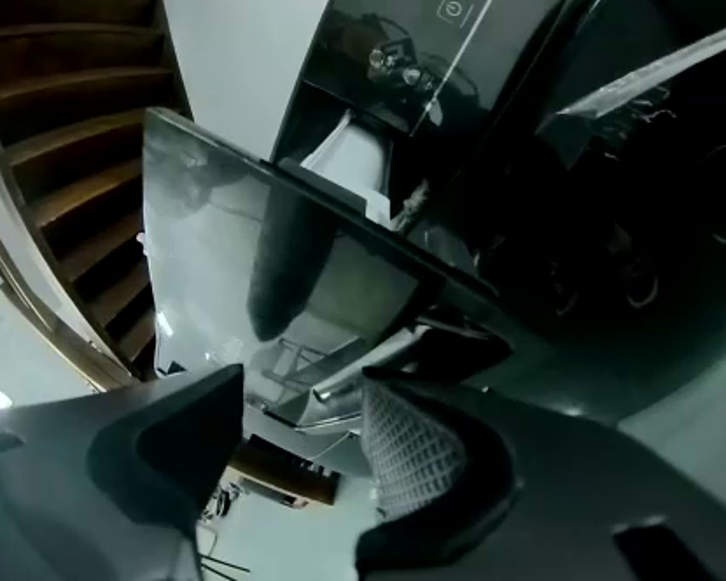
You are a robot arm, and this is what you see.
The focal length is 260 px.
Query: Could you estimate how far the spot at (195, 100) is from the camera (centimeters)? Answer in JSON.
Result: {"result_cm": 121.1}
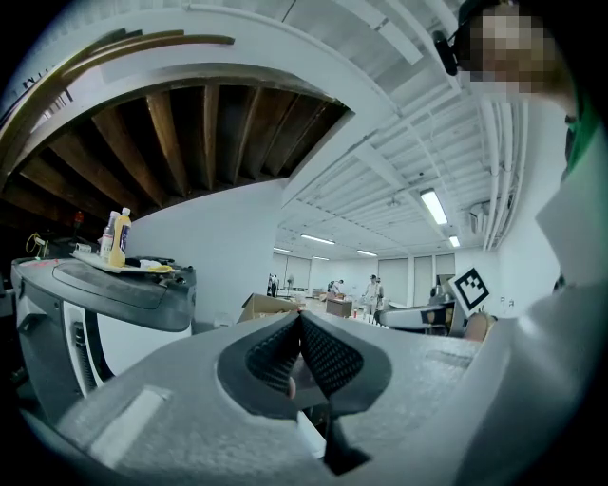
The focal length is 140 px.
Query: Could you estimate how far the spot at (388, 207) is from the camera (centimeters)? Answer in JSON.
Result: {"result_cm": 249.7}
